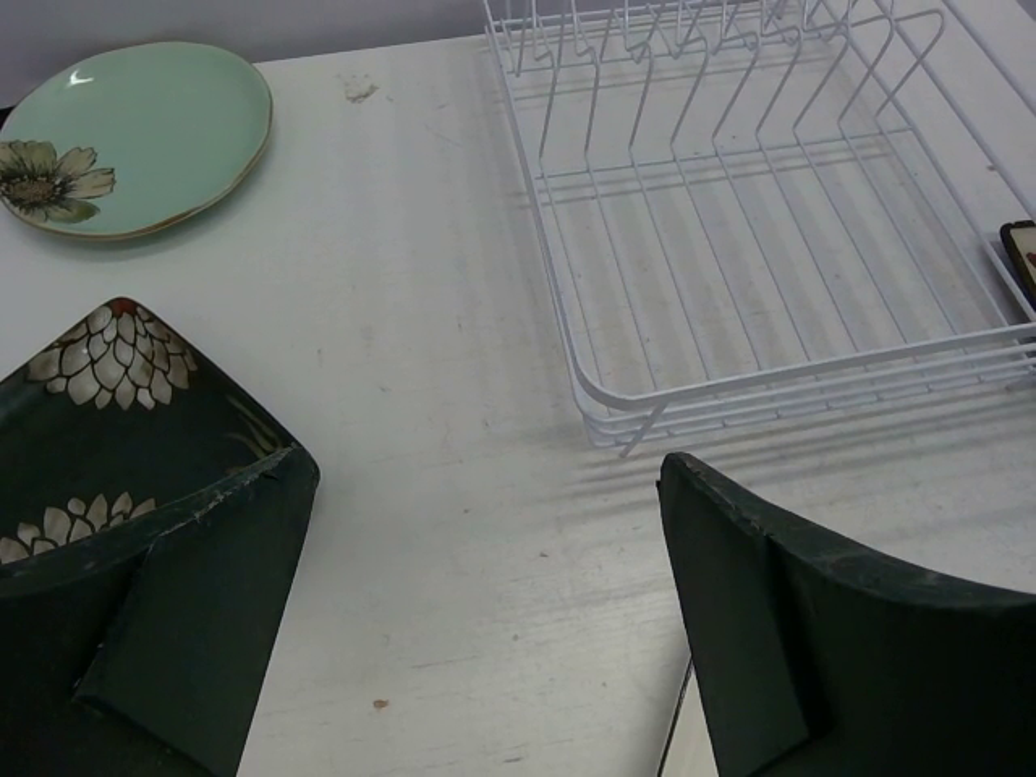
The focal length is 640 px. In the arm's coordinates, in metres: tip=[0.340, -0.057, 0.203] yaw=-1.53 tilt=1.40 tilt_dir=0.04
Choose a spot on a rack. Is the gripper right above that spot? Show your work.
Rack: at (764, 246)
Going straight down, the gripper lands at: (497, 616)
Error right in the image ≈ 0.176 m
Error up in the image ≈ 0.231 m
Image right, in the arm's axes = (cos(yaw), sin(yaw)) = (cos(-1.53), sin(-1.53)) = (0.041, -0.999)
Image up, in the arm's axes = (-sin(yaw), cos(yaw)) = (0.999, 0.041)
Move = error right × image right + error up × image up = 0.176 × (0.041, -0.999) + 0.231 × (0.999, 0.041) = (0.238, -0.166) m
Goal = tip + move = (0.340, -0.057) + (0.238, -0.166) = (0.578, -0.223) m
Length of the move = √(0.238² + (-0.166)²) = 0.290 m
Lined up (within 0.02 m)? 0.290 ≥ 0.02, so no
